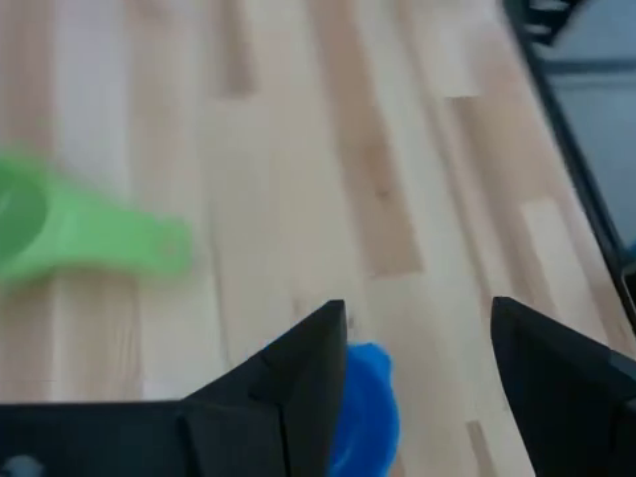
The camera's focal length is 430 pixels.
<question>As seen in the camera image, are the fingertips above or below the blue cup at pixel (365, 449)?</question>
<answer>above</answer>
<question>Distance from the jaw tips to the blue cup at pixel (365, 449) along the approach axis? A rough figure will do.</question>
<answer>76 millimetres</answer>
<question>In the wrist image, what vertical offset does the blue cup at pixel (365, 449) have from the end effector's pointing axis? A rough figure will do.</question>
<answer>down 122 millimetres</answer>
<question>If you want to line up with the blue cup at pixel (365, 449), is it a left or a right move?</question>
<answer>left</answer>
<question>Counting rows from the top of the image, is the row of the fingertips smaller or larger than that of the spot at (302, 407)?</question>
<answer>smaller</answer>
